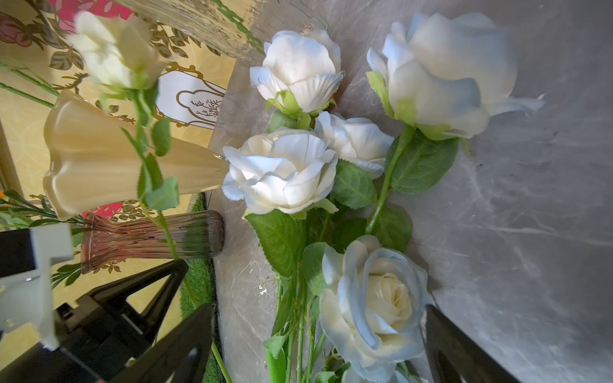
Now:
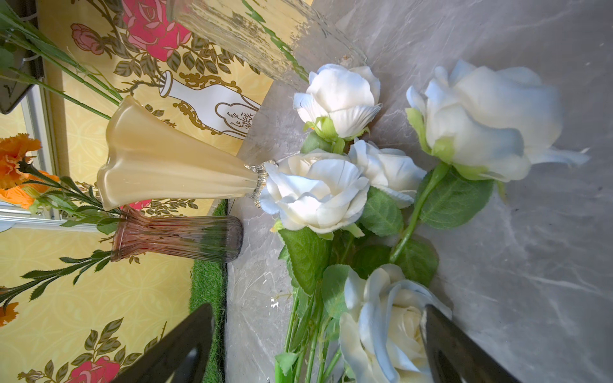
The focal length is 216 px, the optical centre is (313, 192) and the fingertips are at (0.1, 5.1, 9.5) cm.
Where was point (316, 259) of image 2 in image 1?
[292, 240]
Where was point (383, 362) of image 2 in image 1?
[363, 330]
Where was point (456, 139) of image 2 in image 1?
[417, 98]
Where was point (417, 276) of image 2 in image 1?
[393, 244]
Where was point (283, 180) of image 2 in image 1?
[243, 162]
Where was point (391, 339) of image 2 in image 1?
[369, 307]
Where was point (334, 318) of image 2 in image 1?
[318, 296]
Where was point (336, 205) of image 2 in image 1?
[302, 181]
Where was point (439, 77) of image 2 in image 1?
[396, 32]
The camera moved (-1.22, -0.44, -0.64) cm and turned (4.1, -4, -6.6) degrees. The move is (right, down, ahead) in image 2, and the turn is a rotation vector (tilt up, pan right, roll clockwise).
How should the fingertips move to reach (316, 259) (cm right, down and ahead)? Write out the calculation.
Same point in image 1: (292, 240)
Lens distortion: small
Without the rotation = (292, 240) rotated by (-4.1, 4, 6.6) degrees = (301, 254)
Disparity in x = 301 - 316 = -15 px
Pixels from centre = 301 - 313 = -12 px
Depth = (focal length × move right - pixels from centre × move ahead) / disparity = (216 × (-1.22) - (-12) × (-0.64)) / (-15) = (-263.52 - 7.68) / (-15) = -271.2 / (-15) = 18.1 cm
Right of the camera ≈ 0.3 cm
Down from the camera ≈ 5.2 cm
Offset = (right, down, depth) - fingertips = (0.3, 5.2, 18.1) - (0.1, 5.1, 9.5) = (0.2, 0.1, 8.6) cm
Is that point where the fingertips would close? no
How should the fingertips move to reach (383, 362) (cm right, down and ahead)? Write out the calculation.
Same point in image 1: (363, 330)
Lens distortion: small
Without the rotation = (363, 330) rotated by (-4.1, 4, 6.6) degrees = (364, 362)
Disparity in x = 364 - 383 = -19 px
Pixels from centre = 364 - 313 = 51 px
Depth = (focal length × move right - pixels from centre × move ahead) / disparity = (216 × (-1.22) - 51 × (-0.64)) / (-19) = (-263.52 - (-32.64)) / (-19) = -230.88 / (-19) = 12.2 cm
Right of the camera ≈ 4.0 cm
Down from the camera ≈ 9.0 cm
Offset = (right, down, depth) - fingertips = (4.0, 9.0, 12.2) - (0.1, 5.1, 9.5) = (3.9, 3.9, 2.7) cm
Is that point where the fingertips would close? no
